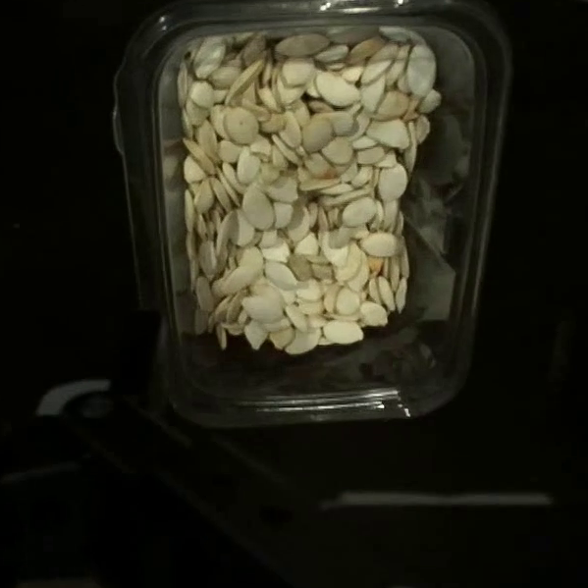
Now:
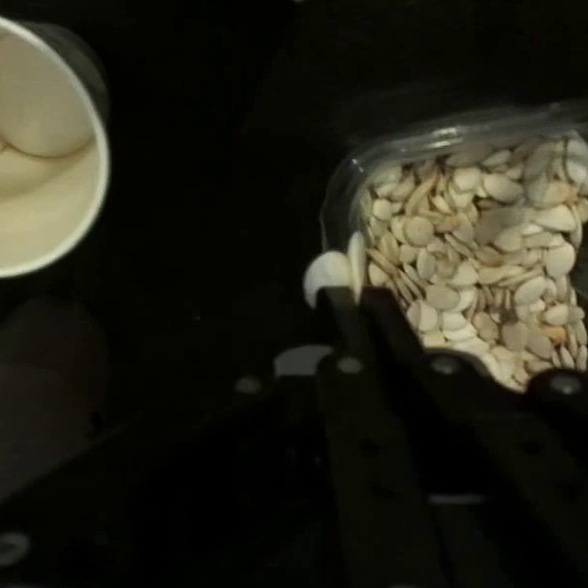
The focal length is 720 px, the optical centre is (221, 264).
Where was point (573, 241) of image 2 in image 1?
[406, 163]
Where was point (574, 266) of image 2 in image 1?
[406, 191]
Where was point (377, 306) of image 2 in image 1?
on the gripper
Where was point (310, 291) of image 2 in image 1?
moved
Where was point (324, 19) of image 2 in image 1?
out of view
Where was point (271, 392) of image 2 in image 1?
on the gripper
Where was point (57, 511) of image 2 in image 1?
on the gripper
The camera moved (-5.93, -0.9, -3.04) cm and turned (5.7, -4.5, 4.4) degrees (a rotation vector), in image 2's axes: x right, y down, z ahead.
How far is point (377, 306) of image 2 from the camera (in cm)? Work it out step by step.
Same point in image 1: it moves with the camera, so can't triangulate
Depth ~ 15.6 cm
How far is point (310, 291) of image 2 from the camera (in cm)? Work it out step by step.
Same point in image 1: it moved, so can't triangulate
Depth ~ 17.1 cm
